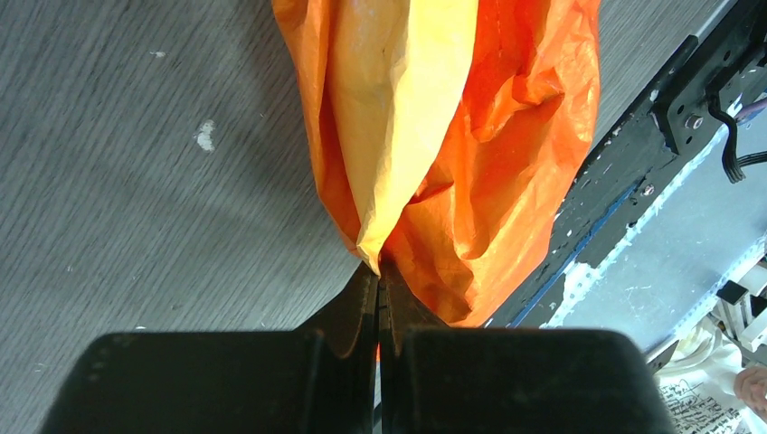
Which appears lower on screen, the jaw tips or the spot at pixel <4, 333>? the spot at pixel <4, 333>
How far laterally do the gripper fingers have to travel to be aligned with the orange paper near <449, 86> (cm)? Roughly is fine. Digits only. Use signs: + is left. -2
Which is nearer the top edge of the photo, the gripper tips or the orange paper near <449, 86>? the orange paper near <449, 86>
